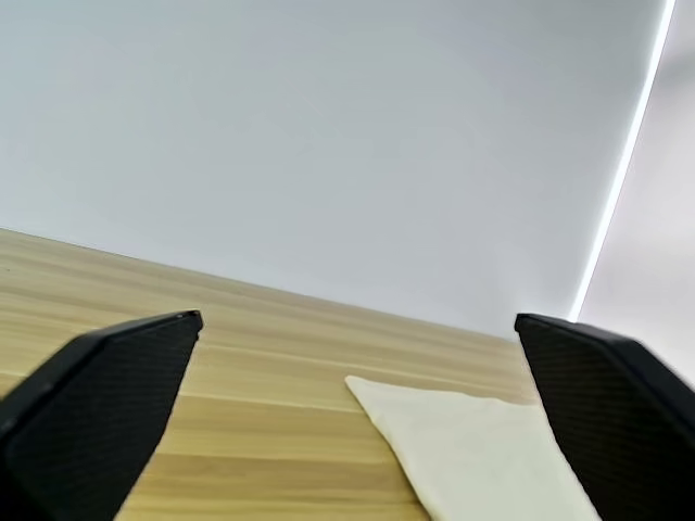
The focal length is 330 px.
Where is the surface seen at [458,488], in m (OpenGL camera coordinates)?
(0.082, -0.160, -0.254)

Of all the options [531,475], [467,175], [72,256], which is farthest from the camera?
[467,175]

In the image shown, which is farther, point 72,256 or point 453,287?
point 453,287

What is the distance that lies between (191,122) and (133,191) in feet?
0.496

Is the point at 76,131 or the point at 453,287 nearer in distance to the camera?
the point at 76,131

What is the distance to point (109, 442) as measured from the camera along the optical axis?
0.189 ft

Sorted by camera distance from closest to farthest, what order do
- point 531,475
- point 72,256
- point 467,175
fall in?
point 531,475 < point 72,256 < point 467,175

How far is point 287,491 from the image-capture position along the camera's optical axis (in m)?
0.211

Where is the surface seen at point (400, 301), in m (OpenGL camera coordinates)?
(0.107, -0.045, -0.736)

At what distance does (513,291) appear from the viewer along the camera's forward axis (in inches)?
32.14

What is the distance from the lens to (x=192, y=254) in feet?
1.992

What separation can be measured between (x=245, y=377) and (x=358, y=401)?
0.380 feet

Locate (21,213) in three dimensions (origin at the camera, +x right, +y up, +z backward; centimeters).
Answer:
(-53.1, 10.9, -52.1)

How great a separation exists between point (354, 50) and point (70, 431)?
0.665 m

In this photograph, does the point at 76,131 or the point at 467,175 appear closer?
the point at 76,131

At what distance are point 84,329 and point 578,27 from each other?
1001 millimetres

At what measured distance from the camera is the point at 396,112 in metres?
0.613

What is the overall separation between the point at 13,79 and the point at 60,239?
0.241 m

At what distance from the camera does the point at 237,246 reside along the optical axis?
62.2cm

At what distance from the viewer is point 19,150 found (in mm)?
489

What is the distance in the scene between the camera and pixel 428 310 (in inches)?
30.02

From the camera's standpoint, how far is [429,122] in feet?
2.091

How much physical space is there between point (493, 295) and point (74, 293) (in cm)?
79.3
